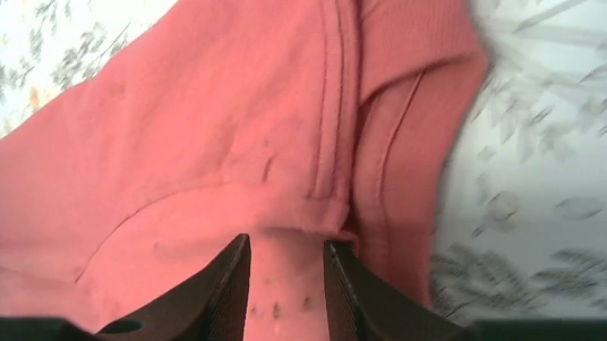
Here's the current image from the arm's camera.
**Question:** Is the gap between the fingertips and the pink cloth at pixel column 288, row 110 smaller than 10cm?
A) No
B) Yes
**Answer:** B) Yes

